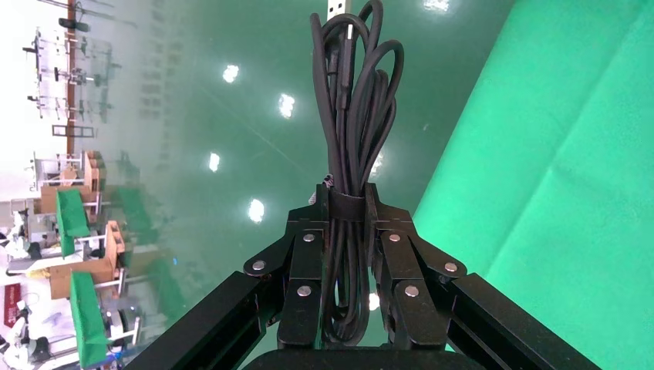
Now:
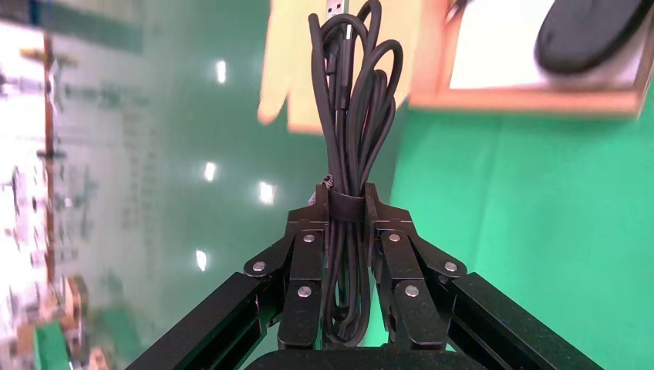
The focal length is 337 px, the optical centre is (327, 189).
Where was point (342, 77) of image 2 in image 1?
moved
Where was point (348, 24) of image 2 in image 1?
moved
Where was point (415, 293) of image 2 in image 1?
on the gripper
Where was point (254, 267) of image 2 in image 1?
on the gripper
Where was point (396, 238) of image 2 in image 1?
on the gripper
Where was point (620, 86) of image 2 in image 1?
out of view
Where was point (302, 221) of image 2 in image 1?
on the gripper
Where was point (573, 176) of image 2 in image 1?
out of view
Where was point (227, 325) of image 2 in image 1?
on the gripper
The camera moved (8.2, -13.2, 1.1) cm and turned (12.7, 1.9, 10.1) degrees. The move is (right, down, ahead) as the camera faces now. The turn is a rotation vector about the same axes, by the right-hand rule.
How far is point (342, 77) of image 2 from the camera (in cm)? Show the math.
In image 1: it moved, so can't triangulate
Depth ≈ 15.5 cm
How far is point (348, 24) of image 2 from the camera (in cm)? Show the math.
In image 1: it moved, so can't triangulate
Depth ≈ 15.3 cm
